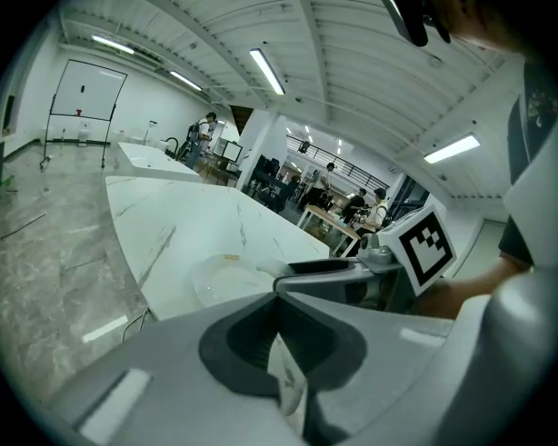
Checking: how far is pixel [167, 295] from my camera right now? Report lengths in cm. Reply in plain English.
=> Around 14.3 cm.
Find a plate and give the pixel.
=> [224, 284]
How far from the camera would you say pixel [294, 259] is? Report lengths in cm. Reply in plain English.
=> 42.7 cm, roughly.
